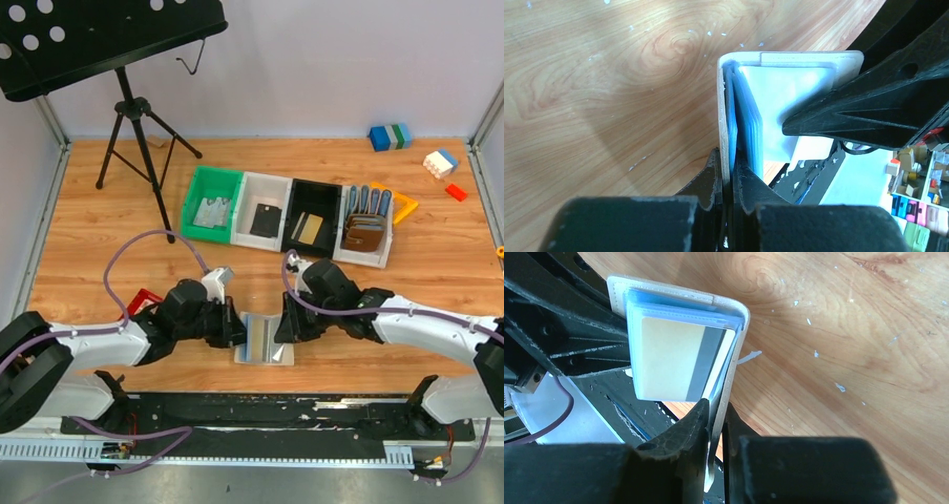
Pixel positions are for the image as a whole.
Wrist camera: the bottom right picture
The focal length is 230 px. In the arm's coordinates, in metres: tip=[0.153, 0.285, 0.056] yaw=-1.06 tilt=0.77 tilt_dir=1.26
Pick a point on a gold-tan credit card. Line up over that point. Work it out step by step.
Gold-tan credit card: at (666, 362)
Spot straight below the gripper: (746, 384)
Offset right in the image ≈ -0.032 m
Offset up in the image ≈ 0.026 m
Image right, in the arm's axes = (cos(yaw), sin(yaw)) = (cos(-1.06), sin(-1.06)) = (0.489, -0.872)
Image up, in the arm's axes = (-sin(yaw), cos(yaw)) = (0.872, 0.489)
Move = offset right × image right + offset up × image up = -0.032 × (0.489, -0.872) + 0.026 × (0.872, 0.489) = (0.007, 0.041) m
Target = tip + move = (0.153, 0.285) + (0.007, 0.041) = (0.160, 0.326) m
Distance to move = √(0.007² + 0.041²) = 0.042 m
Lined up before the move (within 0.02 m)? 0.042 ≥ 0.02, so no
